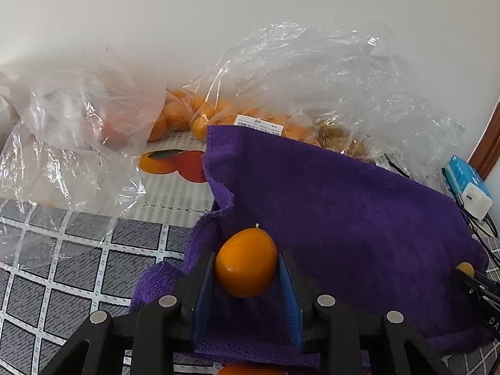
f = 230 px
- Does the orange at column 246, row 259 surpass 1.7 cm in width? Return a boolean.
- true
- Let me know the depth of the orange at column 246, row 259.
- 10.5 cm
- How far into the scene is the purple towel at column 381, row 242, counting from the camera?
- 20.6 cm
